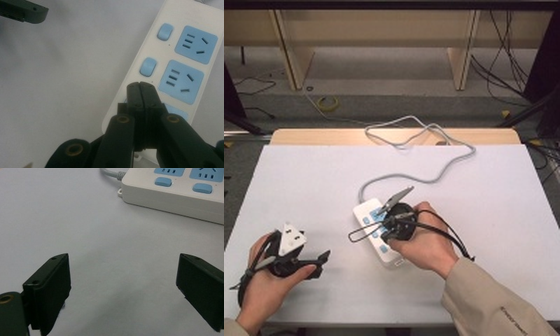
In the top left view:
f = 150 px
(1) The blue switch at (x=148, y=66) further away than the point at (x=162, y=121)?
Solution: yep
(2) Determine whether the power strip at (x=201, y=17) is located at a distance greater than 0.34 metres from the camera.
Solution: nope
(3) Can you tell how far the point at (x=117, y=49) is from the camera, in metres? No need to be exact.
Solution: roughly 0.18 metres
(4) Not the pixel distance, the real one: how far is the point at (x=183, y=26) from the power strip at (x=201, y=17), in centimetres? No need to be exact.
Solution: roughly 2 centimetres
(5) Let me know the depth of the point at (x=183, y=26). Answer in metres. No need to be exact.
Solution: roughly 0.15 metres
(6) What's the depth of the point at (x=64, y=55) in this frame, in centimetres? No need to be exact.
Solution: roughly 19 centimetres
